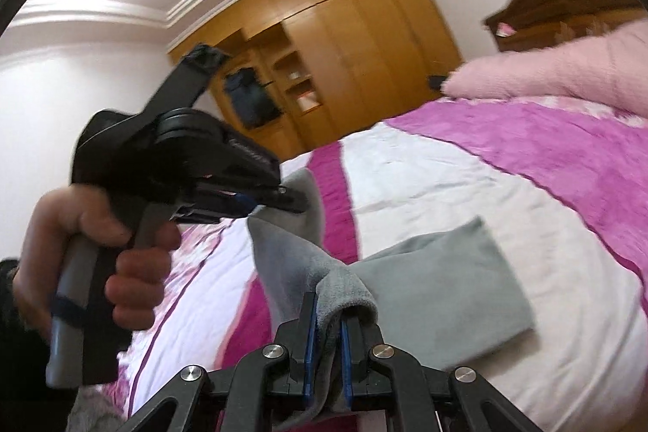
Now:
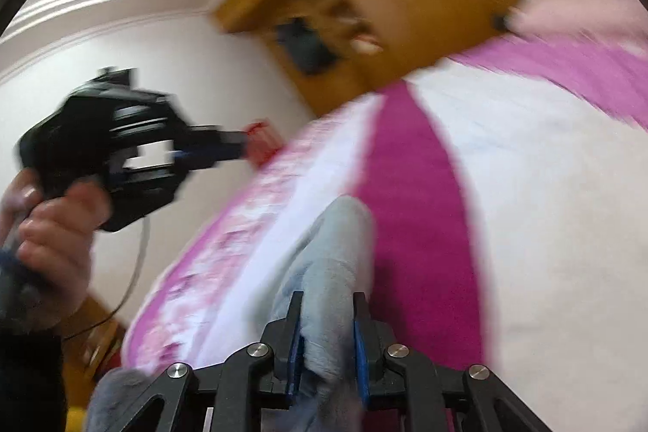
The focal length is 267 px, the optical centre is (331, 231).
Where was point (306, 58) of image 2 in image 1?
[251, 111]
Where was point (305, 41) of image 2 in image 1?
[252, 93]
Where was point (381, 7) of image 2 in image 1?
[327, 67]
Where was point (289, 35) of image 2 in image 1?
[238, 85]
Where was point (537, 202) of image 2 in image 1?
[418, 236]
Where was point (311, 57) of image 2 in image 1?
[255, 110]
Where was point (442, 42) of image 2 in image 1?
[379, 102]
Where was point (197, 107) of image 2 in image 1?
hidden
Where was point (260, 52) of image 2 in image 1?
[209, 99]
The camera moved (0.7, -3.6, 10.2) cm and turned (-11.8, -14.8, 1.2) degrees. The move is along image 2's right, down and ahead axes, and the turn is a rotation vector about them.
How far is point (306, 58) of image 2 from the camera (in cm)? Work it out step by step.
Match in image 1: (251, 111)
Lens distortion: too large to triangulate
Estimated depth ≈ 271.2 cm
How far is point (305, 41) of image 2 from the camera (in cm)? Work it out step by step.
Match in image 1: (252, 93)
Lens distortion: too large to triangulate
Estimated depth ≈ 259.0 cm
